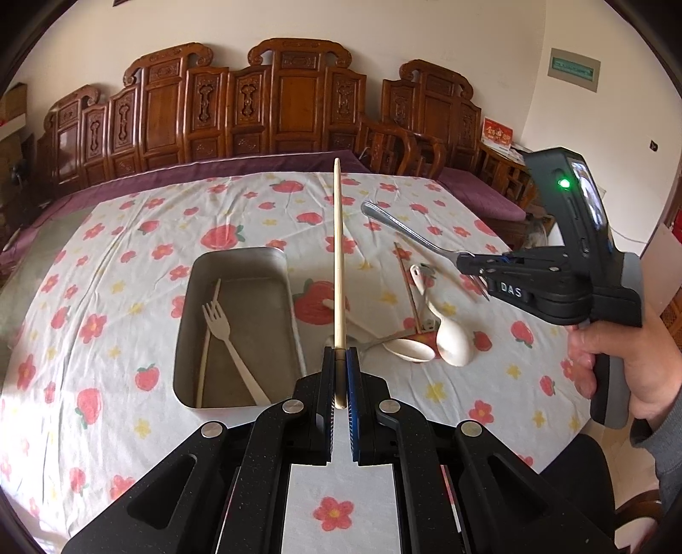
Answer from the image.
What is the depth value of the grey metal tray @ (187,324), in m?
About 0.242 meters
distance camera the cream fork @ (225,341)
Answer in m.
About 0.276 meters
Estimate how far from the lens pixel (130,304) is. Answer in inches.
About 11.5 inches
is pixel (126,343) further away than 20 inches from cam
Nope
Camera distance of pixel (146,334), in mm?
About 267 millimeters
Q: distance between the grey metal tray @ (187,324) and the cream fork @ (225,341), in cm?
About 5.1 centimeters
